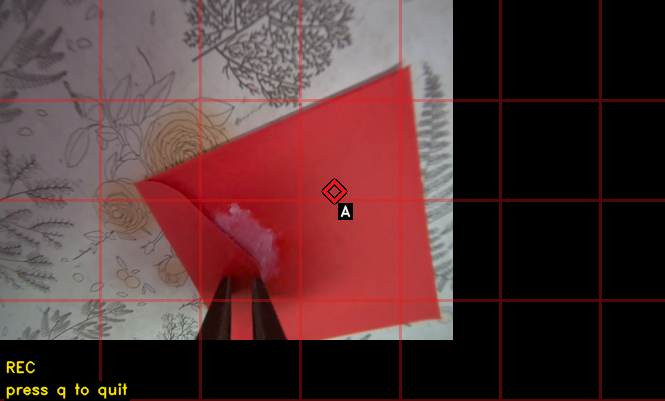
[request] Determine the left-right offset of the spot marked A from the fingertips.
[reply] Looks like 35 millimeters right.
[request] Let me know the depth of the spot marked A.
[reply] Depth: 77 millimeters.
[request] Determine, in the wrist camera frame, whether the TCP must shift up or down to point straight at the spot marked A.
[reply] Up, in the image.
